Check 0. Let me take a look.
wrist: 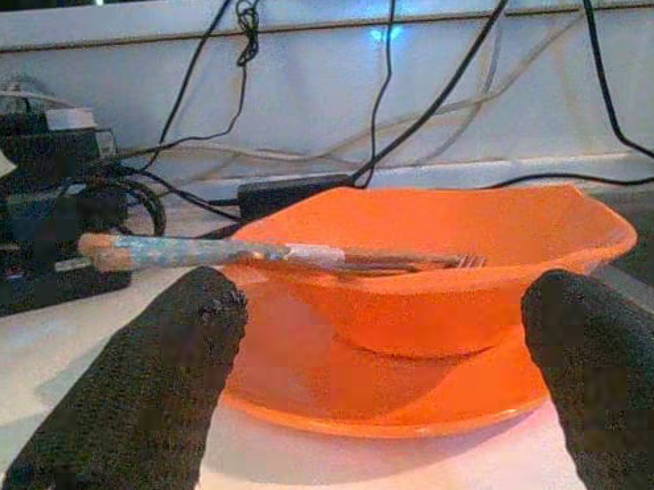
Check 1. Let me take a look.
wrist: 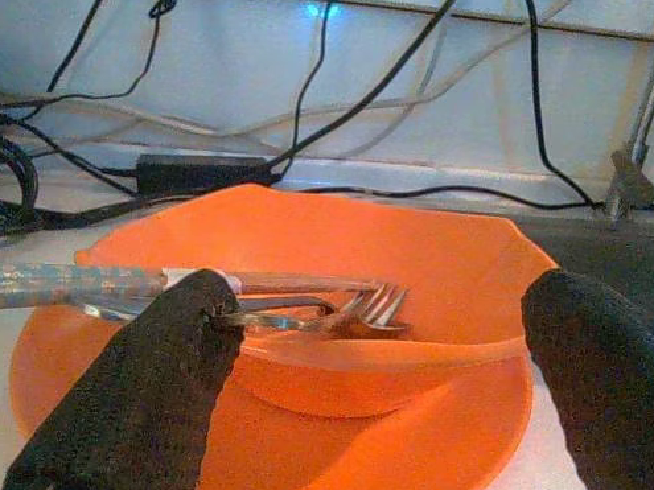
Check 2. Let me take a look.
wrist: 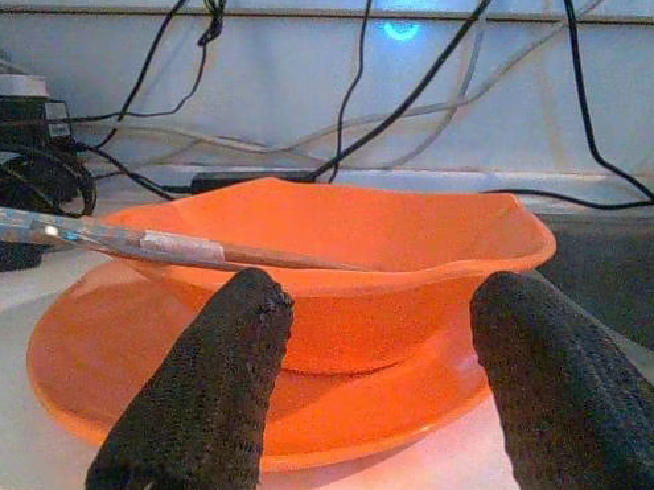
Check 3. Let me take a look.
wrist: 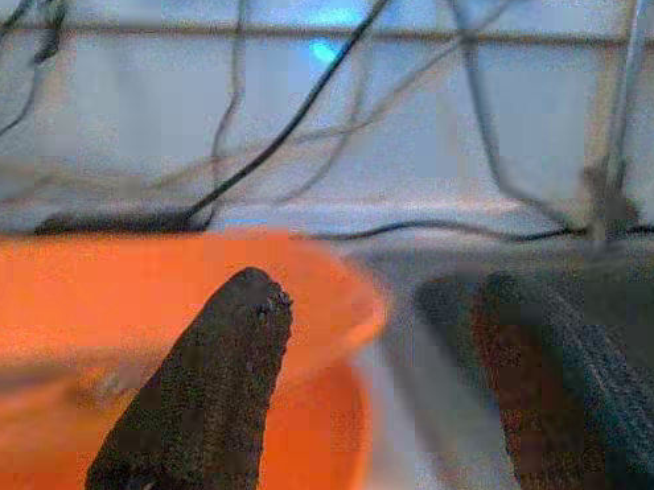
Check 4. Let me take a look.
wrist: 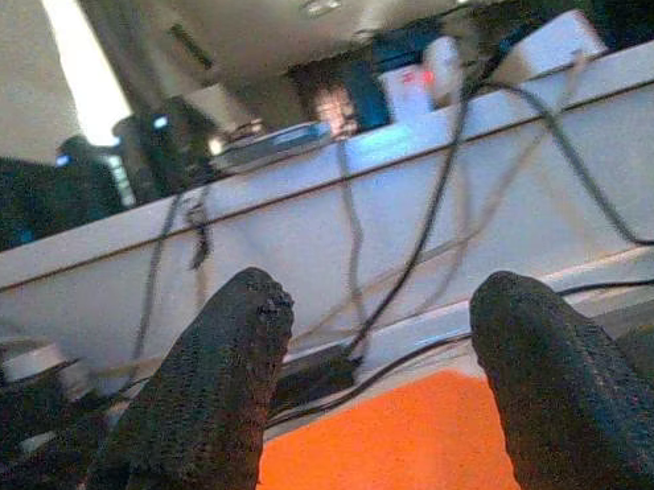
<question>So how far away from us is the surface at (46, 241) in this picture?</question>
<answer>22.3 inches.</answer>
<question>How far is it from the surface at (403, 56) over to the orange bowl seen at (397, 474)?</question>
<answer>18.0 inches.</answer>
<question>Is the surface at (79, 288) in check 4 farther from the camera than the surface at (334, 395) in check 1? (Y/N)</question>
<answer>Y.</answer>
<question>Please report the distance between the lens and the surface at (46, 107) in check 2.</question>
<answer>21.1 inches.</answer>
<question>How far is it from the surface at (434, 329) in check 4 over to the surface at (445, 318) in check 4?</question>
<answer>0.7 inches.</answer>
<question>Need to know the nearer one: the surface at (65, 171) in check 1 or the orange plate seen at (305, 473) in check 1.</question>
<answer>The orange plate seen at (305, 473) in check 1.</answer>
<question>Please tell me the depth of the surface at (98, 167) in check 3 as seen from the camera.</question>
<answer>20.3 inches.</answer>
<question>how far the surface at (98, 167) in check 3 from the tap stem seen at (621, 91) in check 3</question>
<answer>19.3 inches.</answer>
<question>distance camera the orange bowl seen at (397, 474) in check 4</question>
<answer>10.4 inches.</answer>
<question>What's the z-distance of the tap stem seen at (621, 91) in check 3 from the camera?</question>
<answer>19.1 inches.</answer>
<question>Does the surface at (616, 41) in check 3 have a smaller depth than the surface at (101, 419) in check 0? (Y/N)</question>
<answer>N.</answer>
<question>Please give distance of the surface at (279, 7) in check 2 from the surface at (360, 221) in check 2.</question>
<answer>13.4 inches.</answer>
